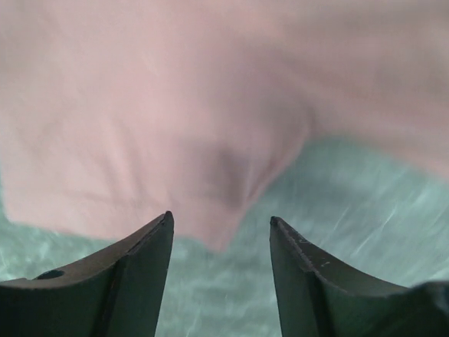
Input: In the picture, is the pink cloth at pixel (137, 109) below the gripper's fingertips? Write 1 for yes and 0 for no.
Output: 0
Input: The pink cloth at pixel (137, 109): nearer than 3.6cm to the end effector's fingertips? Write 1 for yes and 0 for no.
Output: 0
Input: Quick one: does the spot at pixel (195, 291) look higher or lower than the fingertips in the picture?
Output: lower
